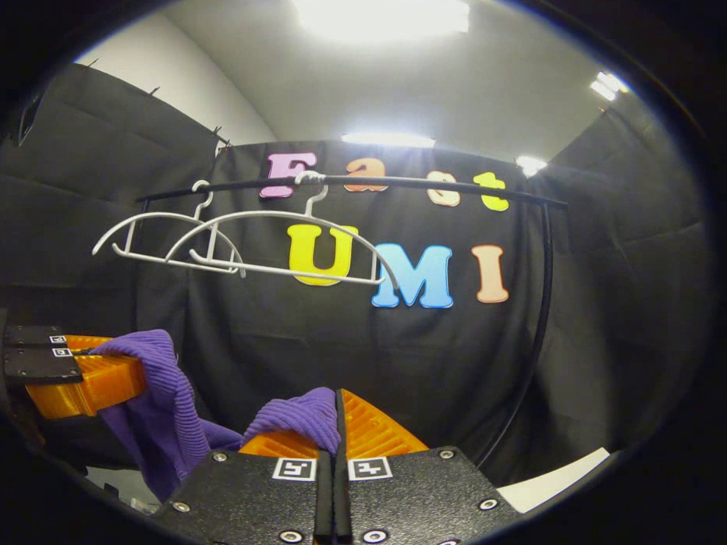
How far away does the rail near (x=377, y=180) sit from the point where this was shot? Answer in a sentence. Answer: Its depth is about 374 mm.
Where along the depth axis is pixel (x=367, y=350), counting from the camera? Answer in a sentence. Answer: It's roughly 989 mm from the lens.
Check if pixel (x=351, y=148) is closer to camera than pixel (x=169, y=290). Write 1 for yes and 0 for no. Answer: 0
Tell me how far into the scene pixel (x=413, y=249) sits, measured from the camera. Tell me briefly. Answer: Somewhere near 1085 mm.
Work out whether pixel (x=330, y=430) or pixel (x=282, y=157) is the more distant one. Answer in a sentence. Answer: Pixel (x=282, y=157) is the farther one.
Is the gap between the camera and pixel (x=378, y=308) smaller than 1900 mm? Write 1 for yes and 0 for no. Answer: 1
